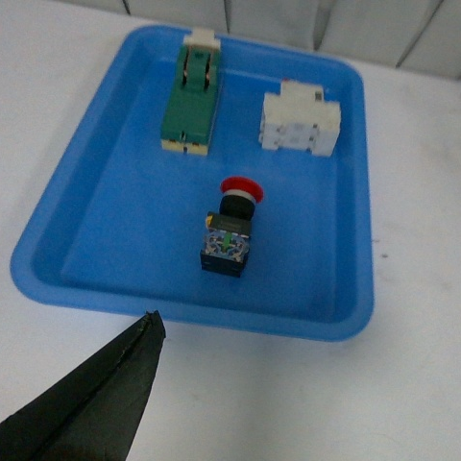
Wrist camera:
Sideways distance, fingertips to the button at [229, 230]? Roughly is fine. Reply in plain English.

It's 5cm left.

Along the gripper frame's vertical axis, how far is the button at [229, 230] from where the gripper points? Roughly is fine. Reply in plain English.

It's 8cm down.

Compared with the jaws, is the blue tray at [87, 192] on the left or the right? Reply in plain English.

Left!

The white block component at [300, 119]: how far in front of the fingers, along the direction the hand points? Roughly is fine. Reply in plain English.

30cm.

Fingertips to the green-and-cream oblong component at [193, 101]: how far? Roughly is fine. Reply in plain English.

Roughly 32cm.

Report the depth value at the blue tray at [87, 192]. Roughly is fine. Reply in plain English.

It's 32cm away.

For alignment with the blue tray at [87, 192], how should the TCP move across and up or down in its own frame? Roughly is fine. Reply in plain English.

Move 17cm left and 6cm down.

